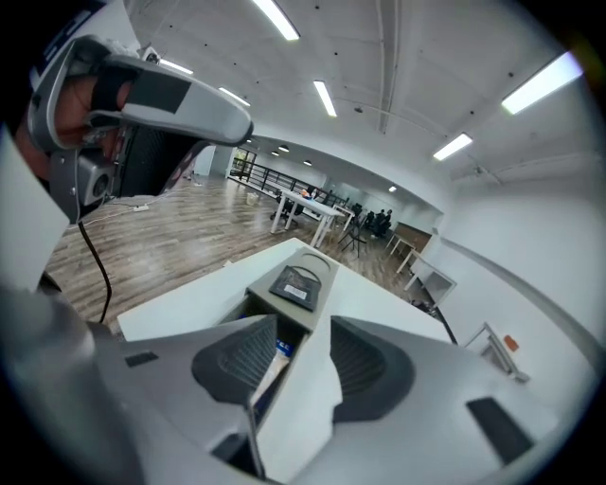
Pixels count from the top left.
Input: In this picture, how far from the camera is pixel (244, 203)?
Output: about 320.8 centimetres
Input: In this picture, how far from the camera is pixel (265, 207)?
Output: about 353.5 centimetres
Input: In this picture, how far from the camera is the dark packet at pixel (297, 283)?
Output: about 24.3 centimetres
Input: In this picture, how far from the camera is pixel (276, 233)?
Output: about 244.9 centimetres
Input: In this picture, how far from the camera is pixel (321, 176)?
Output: about 521.9 centimetres
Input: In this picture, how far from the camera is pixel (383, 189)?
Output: about 523.5 centimetres
